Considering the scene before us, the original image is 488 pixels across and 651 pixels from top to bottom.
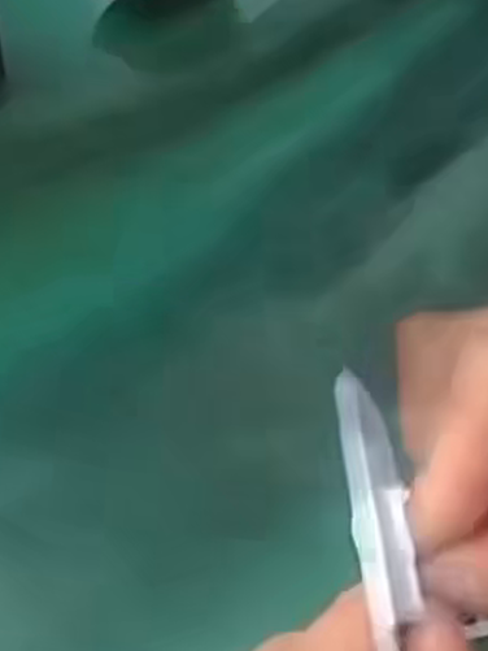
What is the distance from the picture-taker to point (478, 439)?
0.19 meters

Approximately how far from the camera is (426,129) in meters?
0.56

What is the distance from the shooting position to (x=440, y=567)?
0.20 meters

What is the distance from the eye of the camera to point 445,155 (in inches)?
22.41
